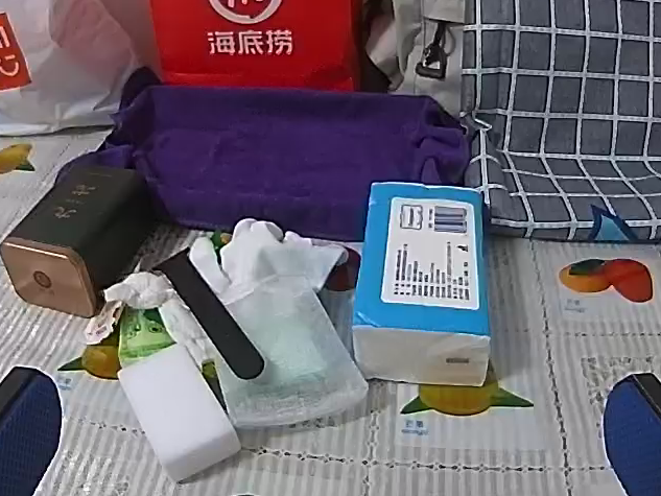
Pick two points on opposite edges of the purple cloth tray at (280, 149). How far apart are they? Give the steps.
True size ~ 36.0 cm
Opposite edges: (99, 156), (465, 173)
Size in the image = sqrt((465 - 99)**2 + (173 - 156)**2) = 366 px
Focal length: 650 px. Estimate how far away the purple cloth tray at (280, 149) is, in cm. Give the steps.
Distance = focal length * true size / size in the image = 650 * 36.0 / 366 = 63.9 cm
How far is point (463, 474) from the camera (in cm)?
36.3
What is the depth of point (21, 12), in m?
0.601
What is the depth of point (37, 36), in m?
0.617
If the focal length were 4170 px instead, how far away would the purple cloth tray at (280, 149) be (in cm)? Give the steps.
Distance = focal length * true size / size in the image = 4170 * 36.0 / 366 = 410.2 cm
